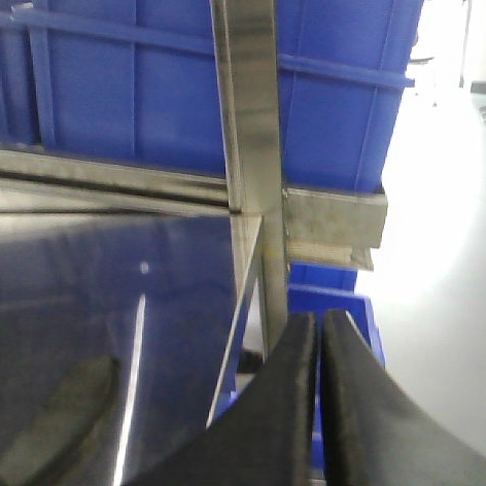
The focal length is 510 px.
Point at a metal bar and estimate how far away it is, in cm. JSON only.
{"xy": [243, 14], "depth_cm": 51.1}
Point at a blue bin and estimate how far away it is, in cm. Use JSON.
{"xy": [12, 105], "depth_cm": 67.8}
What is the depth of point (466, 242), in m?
2.631
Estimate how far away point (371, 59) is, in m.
0.627
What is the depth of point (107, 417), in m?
0.315
